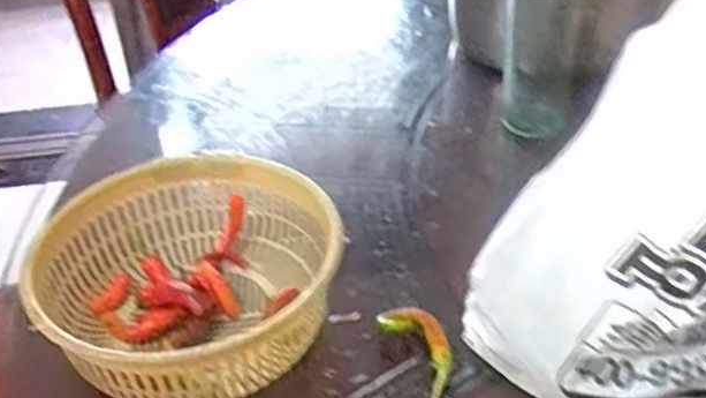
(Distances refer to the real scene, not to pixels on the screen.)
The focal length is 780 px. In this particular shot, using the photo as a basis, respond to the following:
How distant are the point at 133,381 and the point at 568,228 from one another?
25.2cm

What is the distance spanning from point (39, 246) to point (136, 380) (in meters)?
0.142

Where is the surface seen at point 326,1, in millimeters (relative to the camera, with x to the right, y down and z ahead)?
(-37, -270, 1068)

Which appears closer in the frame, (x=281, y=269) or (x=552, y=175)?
(x=552, y=175)

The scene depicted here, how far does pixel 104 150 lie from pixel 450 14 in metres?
0.398

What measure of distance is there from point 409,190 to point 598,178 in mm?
263

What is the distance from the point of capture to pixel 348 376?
19.29 inches

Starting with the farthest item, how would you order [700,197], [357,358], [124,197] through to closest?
[124,197], [357,358], [700,197]

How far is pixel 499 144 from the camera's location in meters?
0.716

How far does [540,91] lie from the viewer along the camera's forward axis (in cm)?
71.7

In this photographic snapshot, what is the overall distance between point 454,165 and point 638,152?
0.300 m

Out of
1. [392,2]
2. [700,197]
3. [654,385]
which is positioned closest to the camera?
[700,197]

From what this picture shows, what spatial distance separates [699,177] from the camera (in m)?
0.365

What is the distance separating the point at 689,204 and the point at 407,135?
368mm

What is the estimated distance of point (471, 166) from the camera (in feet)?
2.215

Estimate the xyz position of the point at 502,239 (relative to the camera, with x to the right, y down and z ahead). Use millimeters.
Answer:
(87, 24, 464)

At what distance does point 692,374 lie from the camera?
39.7 cm

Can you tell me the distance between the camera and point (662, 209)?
0.375 meters

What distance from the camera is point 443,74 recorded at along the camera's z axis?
2.730 feet

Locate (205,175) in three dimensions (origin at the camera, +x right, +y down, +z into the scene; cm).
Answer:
(-11.0, -1.7, 57.7)

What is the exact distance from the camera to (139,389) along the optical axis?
442mm

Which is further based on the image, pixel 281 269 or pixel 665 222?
pixel 281 269

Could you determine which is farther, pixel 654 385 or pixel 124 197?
pixel 124 197
